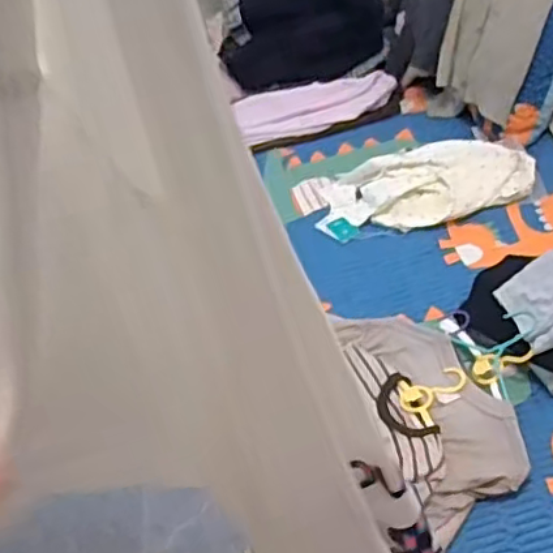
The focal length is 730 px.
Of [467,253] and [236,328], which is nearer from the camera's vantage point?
[236,328]

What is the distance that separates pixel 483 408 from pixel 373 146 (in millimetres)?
806

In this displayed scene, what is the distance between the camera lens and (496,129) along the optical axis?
157.4cm

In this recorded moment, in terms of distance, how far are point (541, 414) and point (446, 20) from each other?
3.014 feet

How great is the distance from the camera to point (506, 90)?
1526 mm

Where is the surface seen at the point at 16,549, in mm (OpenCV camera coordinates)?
(-561, 601, 1640)

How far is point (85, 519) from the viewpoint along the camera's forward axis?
164.3cm

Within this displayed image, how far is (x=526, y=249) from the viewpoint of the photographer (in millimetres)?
1312

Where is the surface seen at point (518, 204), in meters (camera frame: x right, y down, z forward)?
(0.472, -0.140, 1.418)

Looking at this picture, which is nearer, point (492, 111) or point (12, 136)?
point (12, 136)

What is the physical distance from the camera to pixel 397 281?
1352mm

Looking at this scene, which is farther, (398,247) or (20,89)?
(398,247)

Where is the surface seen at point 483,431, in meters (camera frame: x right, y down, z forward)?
(0.299, 0.220, 1.012)

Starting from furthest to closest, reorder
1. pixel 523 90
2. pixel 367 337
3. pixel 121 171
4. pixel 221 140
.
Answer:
pixel 523 90 → pixel 367 337 → pixel 121 171 → pixel 221 140

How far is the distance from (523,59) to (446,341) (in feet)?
2.13

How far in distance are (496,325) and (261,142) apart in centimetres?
74.1

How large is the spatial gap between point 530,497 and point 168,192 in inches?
33.09

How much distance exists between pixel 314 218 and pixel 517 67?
496mm

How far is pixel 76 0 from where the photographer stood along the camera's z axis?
0.850 ft

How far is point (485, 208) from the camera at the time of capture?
142.6cm

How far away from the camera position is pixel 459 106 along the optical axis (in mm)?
1662

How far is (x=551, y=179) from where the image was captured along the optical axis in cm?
151.8

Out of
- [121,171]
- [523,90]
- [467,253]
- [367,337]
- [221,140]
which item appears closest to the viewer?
[221,140]
